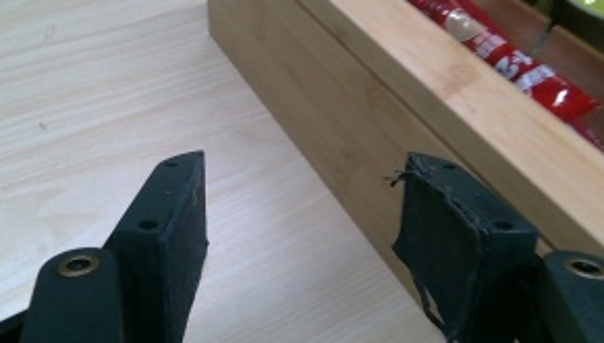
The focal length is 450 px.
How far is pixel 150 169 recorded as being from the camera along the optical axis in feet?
0.69

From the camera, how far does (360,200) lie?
7.53 inches

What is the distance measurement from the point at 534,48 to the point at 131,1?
0.24 meters

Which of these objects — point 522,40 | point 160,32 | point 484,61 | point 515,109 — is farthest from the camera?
point 160,32

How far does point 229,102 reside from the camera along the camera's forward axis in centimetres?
24.3

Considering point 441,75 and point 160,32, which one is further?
point 160,32

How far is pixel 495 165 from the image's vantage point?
0.12 meters

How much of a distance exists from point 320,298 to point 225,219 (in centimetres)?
5.4

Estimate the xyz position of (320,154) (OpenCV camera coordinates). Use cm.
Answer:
(0.8, -0.8, 20.7)

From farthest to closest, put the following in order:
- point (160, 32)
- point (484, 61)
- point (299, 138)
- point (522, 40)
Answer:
point (160, 32), point (299, 138), point (522, 40), point (484, 61)

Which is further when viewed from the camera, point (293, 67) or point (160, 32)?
point (160, 32)

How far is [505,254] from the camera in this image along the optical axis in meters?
0.07

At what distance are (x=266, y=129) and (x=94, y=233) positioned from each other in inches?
3.83

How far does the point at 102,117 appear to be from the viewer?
0.23m

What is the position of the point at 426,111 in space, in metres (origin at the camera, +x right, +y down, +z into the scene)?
(0.037, -0.018, 0.138)

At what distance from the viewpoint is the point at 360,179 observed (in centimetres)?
18.5

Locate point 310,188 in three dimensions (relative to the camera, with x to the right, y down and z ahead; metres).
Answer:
(0.003, 0.008, 0.214)

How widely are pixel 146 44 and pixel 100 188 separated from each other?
107mm

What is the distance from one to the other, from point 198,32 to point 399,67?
178 millimetres

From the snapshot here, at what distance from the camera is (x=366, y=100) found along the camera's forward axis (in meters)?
0.16

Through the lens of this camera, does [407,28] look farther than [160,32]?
No

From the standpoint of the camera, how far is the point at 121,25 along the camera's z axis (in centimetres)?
27.7

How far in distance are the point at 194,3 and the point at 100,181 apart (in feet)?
0.50
